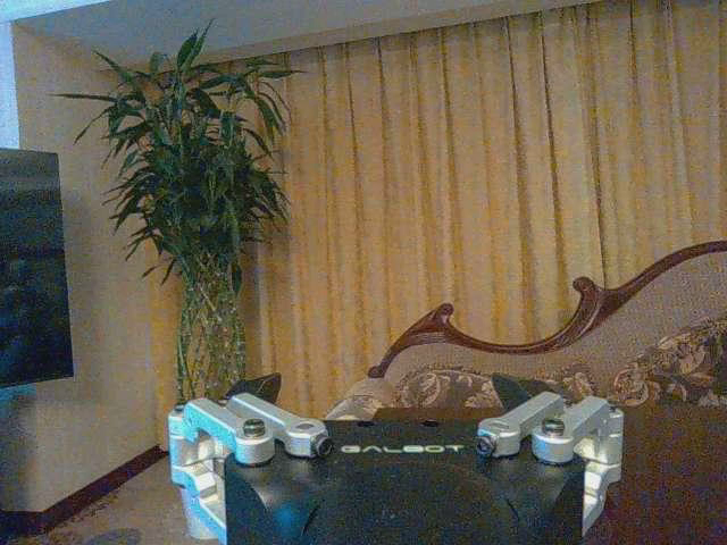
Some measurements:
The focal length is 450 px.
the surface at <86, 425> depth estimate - 2.25 m
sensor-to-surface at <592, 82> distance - 2.28 m
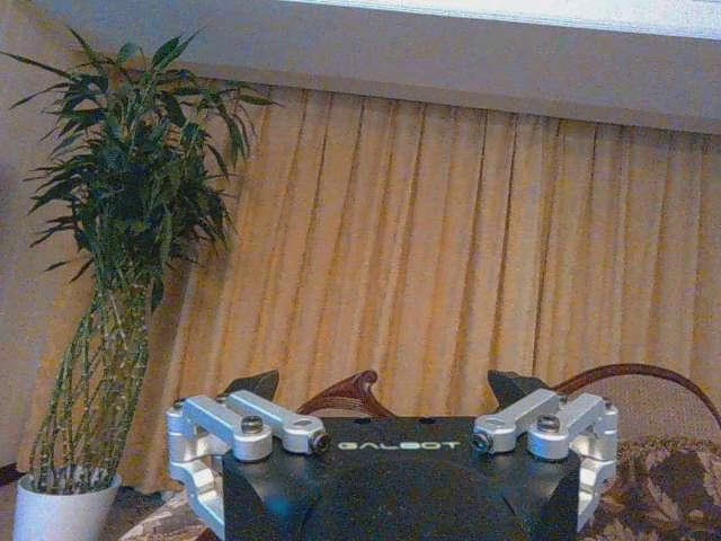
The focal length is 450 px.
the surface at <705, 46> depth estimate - 1.64 m
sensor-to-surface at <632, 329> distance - 2.26 m
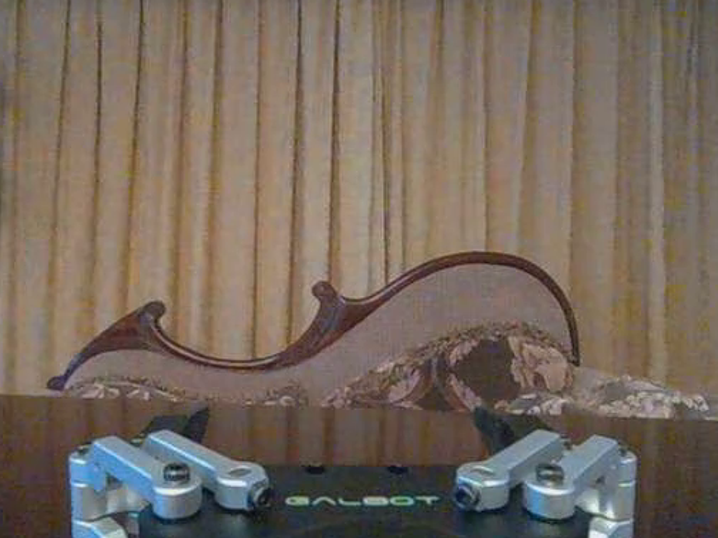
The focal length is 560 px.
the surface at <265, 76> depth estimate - 2.37 m
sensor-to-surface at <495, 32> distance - 2.43 m
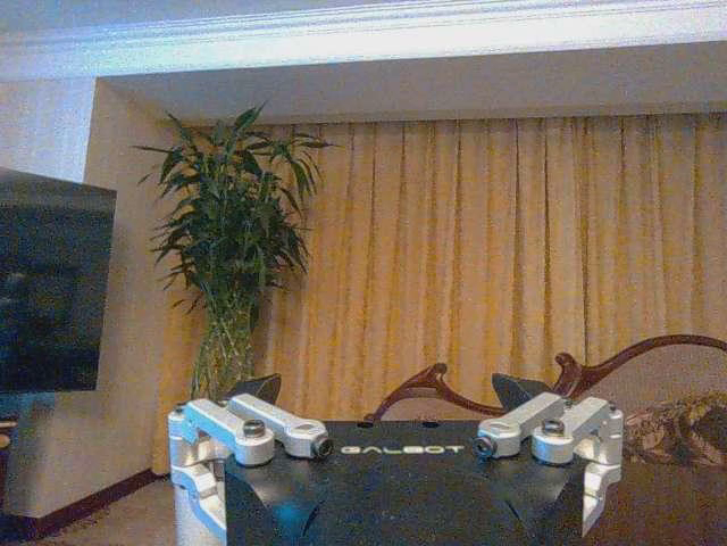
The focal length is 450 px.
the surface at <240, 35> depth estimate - 2.19 m
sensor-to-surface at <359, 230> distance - 2.80 m
